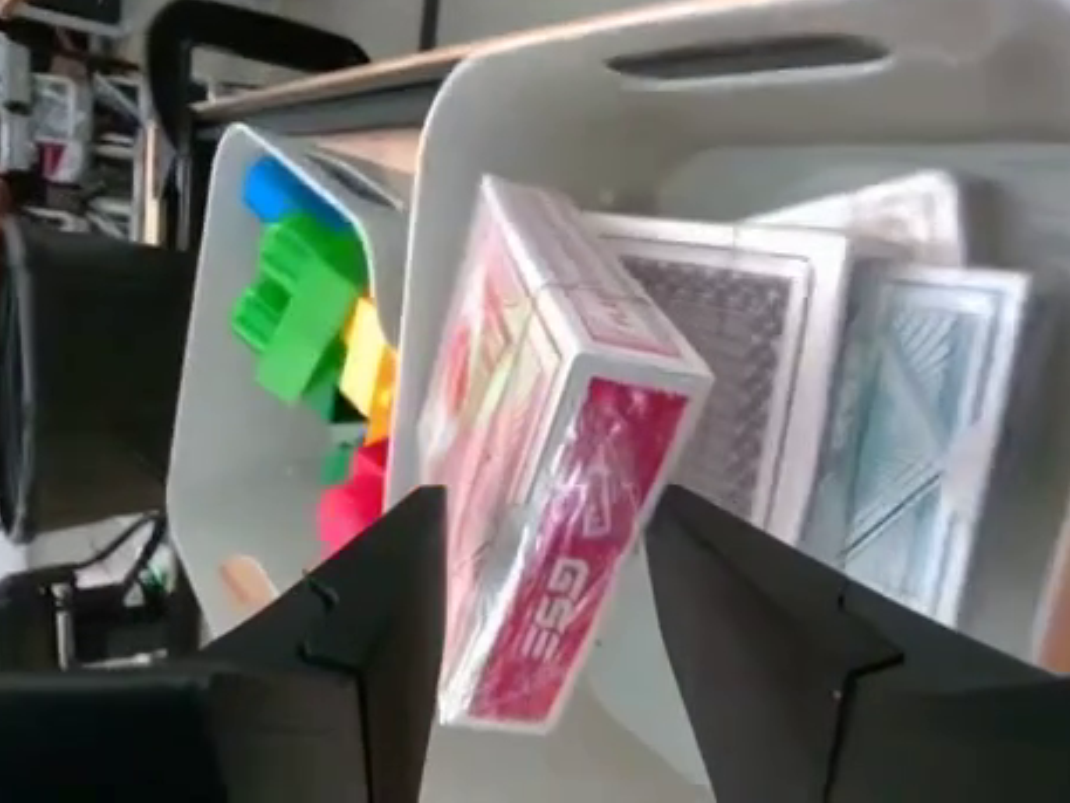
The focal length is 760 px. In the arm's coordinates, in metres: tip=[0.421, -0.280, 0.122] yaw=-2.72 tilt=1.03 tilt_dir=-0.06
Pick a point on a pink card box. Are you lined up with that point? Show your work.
Pink card box: at (556, 488)
Going straight down, the gripper lands at: (546, 517)
Gap right in the image ≈ 0.004 m
Gap up in the image ≈ 0.004 m
Image right, in the arm's axes = (cos(yaw), sin(yaw)) = (cos(-2.72), sin(-2.72)) = (-0.912, -0.409)
Image up, in the arm's axes = (-sin(yaw), cos(yaw)) = (0.409, -0.912)
Move = gap right * image right + gap up * image up = 0.004 * (-0.912, -0.409) + 0.004 * (0.409, -0.912) = (-0.002, -0.005) m
New position = tip + move = (0.421, -0.280) + (-0.002, -0.005) = (0.419, -0.285) m
Distance to move = sqrt((-0.002)^2 + (-0.005)^2) = 0.005 m
Lined up (within 0.02 m)? 0.005 < 0.02, so yes
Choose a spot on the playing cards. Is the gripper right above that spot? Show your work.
Playing cards: at (893, 429)
Going straight down, the gripper lands at: (546, 517)
Gap right in the image ≈ 0.015 m
Gap up in the image ≈ 0.012 m
Image right, in the arm's axes = (cos(yaw), sin(yaw)) = (cos(-2.72), sin(-2.72)) = (-0.912, -0.409)
Image up, in the arm's axes = (-sin(yaw), cos(yaw)) = (0.409, -0.912)
Move = gap right * image right + gap up * image up = 0.015 * (-0.912, -0.409) + 0.012 * (0.409, -0.912) = (-0.009, -0.017) m
New position = tip + move = (0.421, -0.280) + (-0.009, -0.017) = (0.412, -0.297) m
Distance to move = sqrt((-0.009)^2 + (-0.017)^2) = 0.019 m
Lined up (within 0.02 m)? 0.019 < 0.02, so yes
